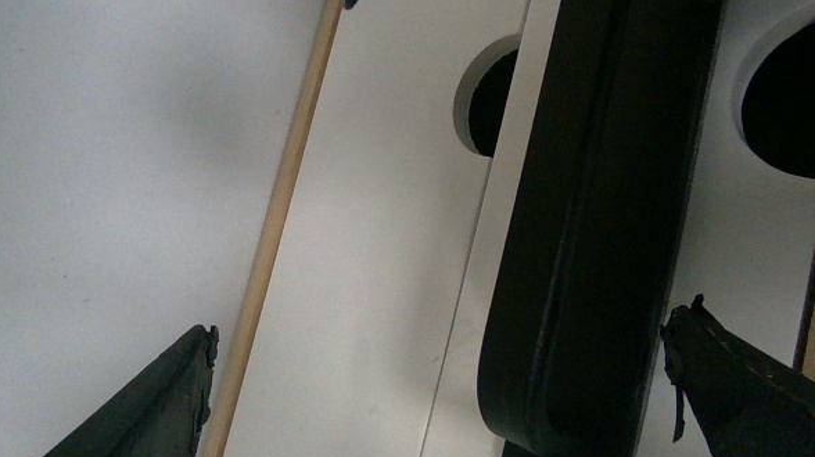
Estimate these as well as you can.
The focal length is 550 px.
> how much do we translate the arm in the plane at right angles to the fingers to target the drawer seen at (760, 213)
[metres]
0.069m right, 0.014m up
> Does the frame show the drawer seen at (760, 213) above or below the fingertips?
above
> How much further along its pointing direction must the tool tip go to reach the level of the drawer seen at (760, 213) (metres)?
around 0.018m
